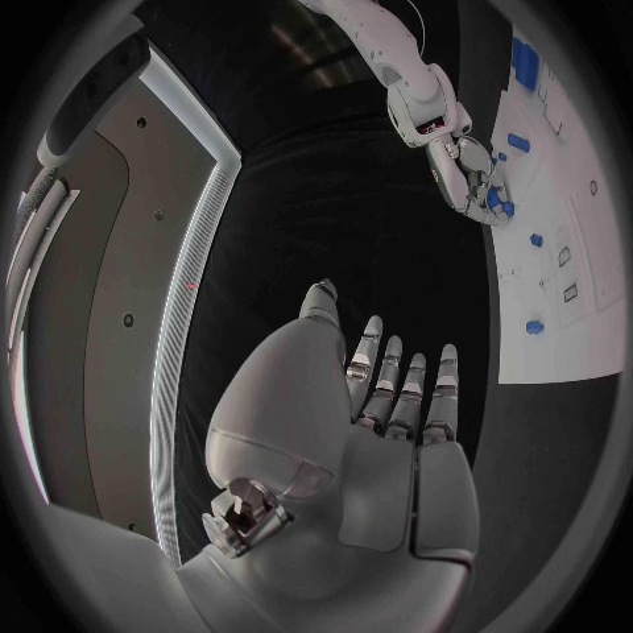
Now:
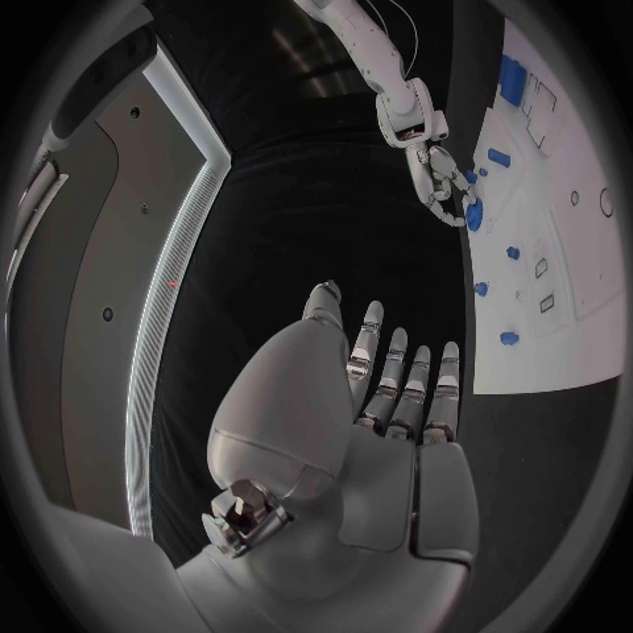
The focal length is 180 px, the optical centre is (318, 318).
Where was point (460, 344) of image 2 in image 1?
[483, 332]
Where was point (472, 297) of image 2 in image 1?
[496, 285]
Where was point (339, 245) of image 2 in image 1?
[357, 236]
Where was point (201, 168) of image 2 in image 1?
[211, 170]
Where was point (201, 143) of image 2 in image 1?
[209, 144]
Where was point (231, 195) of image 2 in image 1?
[244, 194]
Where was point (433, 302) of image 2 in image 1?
[454, 290]
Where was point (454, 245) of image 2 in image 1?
[475, 230]
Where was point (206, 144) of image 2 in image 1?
[215, 145]
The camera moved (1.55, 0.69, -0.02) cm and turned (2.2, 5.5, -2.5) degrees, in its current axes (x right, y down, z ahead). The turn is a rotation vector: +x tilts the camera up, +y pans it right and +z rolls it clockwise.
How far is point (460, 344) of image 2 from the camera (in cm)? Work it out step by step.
Match in image 1: (483, 332)
Lens distortion: too large to triangulate
Estimated depth ~ 51.4 cm
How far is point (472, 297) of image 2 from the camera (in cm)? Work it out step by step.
Match in image 1: (496, 285)
Lens distortion: too large to triangulate
Estimated depth ~ 27.2 cm
